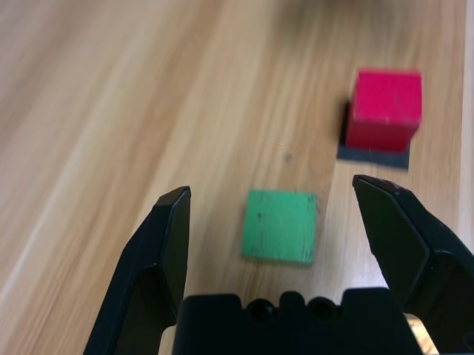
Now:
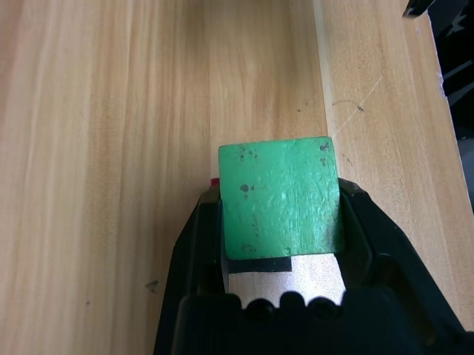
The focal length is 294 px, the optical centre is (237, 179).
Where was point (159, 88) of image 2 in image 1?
[320, 33]
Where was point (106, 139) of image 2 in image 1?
[274, 61]
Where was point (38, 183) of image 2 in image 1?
[223, 83]
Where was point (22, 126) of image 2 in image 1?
[220, 49]
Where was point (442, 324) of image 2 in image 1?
on the gripper
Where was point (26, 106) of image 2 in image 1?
[225, 37]
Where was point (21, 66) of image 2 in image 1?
[227, 14]
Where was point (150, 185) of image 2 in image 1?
[301, 94]
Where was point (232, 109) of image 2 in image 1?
[377, 50]
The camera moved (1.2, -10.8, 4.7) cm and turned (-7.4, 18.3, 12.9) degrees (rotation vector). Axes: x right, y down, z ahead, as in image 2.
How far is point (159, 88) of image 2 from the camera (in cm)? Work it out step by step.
Same point in image 1: (320, 33)
Lens distortion: small
Corrected for the turn = (320, 33) rotated by (7.4, -18.3, -12.9) degrees = (187, -19)
Shift in y = -19 - 88 = -107 px
Pixels from centre = -19 - 179 = -198 px
Depth = (focal length * move down - pixels from centre * move ahead) / shift = (294 * (-10.8) - (-198) * 4.7) / (-107) = (-3175.2 - (-930.6)) / (-107) = -2244.6 / (-107) = 21.0 cm
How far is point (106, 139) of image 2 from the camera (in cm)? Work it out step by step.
Same point in image 1: (274, 61)
Lens distortion: small
Corrected for the turn = (274, 61) rotated by (7.4, -18.3, -12.9) degrees = (144, 16)
Shift in y = 16 - 139 = -123 px
Pixels from centre = 16 - 179 = -163 px
Depth = (focal length * move down - pixels from centre * move ahead) / shift = (294 * (-10.8) - (-163) * 4.7) / (-123) = (-3175.2 - (-766.1)) / (-123) = -2409.1 / (-123) = 19.6 cm
